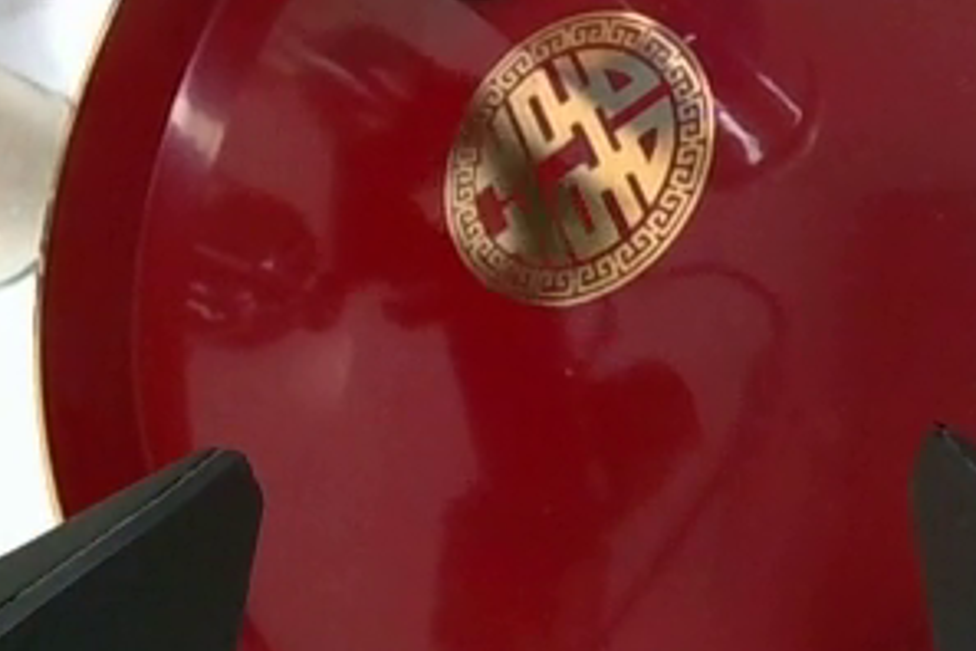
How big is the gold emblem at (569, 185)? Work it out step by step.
Physical span ≈ 7.0 cm
Edges: (521, 301), (642, 17)
Span in the image = √((642 − 521)² + (301 − 17)²) = 309 px
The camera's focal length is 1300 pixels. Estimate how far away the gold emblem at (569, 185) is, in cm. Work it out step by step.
Distance = focal length × physical span ÷ span in the image = 1300 × 7.0 ÷ 309 = 29.4 cm
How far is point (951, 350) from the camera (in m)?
0.235
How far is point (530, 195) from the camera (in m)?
0.294
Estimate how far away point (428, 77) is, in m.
0.320
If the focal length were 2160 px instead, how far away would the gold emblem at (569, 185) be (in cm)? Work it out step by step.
Distance = focal length × physical span ÷ span in the image = 2160 × 7.0 ÷ 309 = 48.9 cm
